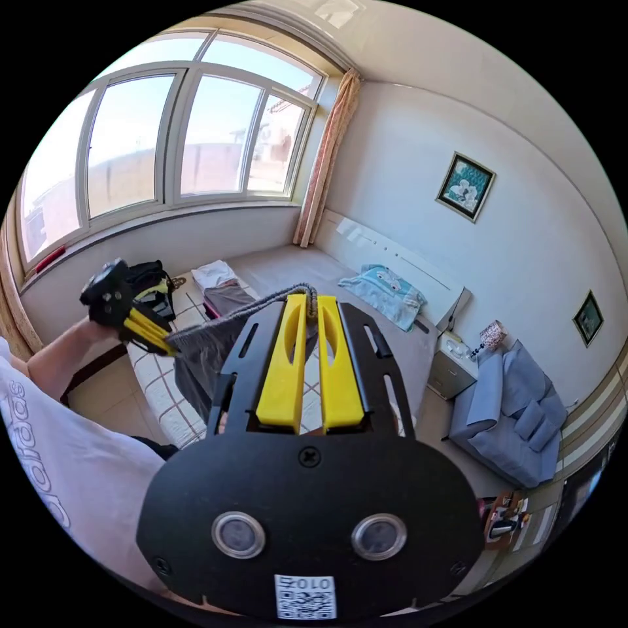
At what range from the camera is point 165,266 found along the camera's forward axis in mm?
1076

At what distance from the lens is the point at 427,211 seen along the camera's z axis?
1405mm

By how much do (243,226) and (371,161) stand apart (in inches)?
58.99

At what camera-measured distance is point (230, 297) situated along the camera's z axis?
39.32 inches

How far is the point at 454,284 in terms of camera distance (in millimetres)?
1509

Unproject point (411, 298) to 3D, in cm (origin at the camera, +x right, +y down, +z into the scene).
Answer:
(95.5, -20.5, 163.5)

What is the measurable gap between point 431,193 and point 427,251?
1.935ft

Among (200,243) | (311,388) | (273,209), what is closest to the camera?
(311,388)

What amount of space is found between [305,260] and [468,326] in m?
1.952

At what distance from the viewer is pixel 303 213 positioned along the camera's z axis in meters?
1.830

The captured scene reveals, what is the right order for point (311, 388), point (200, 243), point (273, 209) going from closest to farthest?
point (311, 388) < point (200, 243) < point (273, 209)

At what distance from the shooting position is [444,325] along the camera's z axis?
1674 mm

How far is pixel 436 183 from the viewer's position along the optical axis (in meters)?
1.216

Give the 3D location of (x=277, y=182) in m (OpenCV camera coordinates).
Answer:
(-0.411, -1.506, 1.665)

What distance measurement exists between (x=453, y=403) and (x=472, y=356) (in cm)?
60.8

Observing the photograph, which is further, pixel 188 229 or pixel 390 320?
pixel 390 320

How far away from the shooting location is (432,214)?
1389mm

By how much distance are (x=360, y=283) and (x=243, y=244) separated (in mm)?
1179

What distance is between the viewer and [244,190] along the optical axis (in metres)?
1.385

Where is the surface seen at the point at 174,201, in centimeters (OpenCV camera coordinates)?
(-106.1, -89.9, 97.0)

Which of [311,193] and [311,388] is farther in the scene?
[311,193]

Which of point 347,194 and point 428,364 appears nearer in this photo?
point 428,364

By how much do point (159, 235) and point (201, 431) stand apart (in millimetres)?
1245
